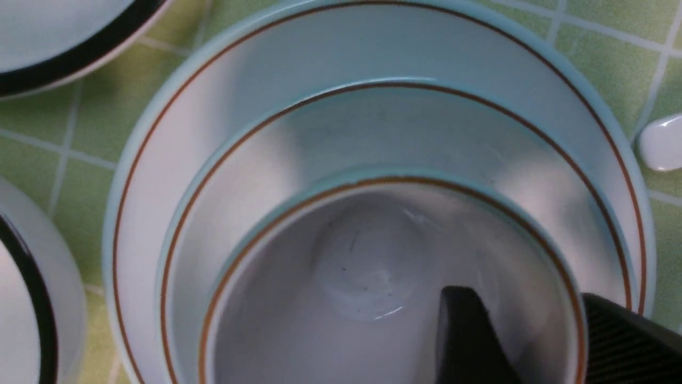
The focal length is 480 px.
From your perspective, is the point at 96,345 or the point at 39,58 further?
the point at 96,345

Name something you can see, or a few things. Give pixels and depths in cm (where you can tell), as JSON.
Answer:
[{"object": "plate", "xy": [373, 47], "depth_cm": 15.1}, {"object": "bowl", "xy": [373, 127]}, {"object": "cup", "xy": [346, 266], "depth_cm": 16.0}]

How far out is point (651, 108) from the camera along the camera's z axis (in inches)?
6.21

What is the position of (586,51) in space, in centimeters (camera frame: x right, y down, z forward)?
(8.0, -4.8, 15.8)

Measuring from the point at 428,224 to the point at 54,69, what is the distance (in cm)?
12.2

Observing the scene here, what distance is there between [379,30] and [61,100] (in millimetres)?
110

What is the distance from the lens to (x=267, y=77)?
0.153 meters

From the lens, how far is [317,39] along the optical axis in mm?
152

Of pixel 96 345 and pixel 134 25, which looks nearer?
pixel 134 25

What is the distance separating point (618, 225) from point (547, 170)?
1.12 inches

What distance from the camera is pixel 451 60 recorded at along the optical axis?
0.492 feet

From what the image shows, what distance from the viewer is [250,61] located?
6.02 inches

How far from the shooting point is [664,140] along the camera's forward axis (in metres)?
0.153

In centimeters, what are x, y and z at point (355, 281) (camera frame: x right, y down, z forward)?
(0.4, 2.8, 16.0)

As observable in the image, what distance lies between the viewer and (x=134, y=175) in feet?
0.512

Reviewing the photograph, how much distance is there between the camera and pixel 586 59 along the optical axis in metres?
0.158

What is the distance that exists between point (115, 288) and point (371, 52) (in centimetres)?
11.3
